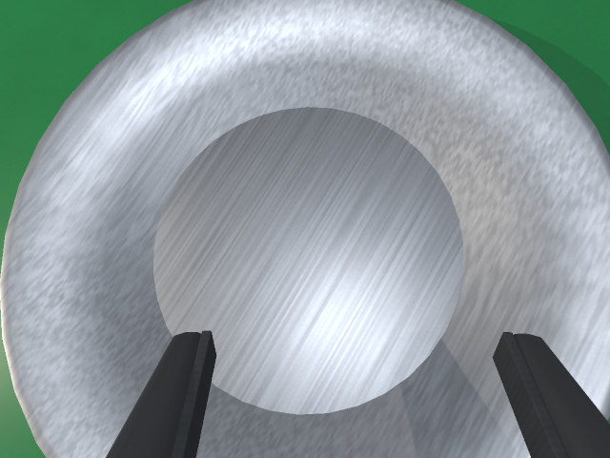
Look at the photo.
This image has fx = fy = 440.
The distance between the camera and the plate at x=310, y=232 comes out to 143 mm.
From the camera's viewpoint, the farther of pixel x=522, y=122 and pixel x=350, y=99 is pixel x=350, y=99.
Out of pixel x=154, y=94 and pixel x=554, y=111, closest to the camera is pixel x=554, y=111.
